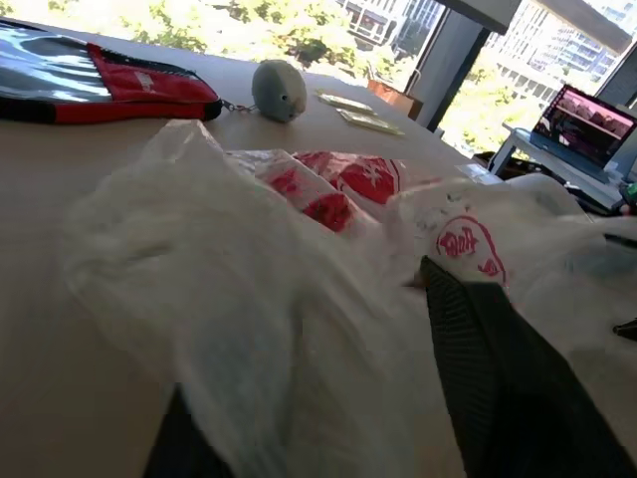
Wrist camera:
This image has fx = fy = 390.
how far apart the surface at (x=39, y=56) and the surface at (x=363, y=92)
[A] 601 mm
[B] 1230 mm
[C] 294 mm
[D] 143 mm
A

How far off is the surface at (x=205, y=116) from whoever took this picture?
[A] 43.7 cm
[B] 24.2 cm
A

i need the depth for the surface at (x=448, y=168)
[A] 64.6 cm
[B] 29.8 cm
A

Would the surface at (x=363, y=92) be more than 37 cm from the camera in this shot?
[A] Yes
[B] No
A

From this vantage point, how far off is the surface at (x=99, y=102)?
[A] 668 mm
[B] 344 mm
B

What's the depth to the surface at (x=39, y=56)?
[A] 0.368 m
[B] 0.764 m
A

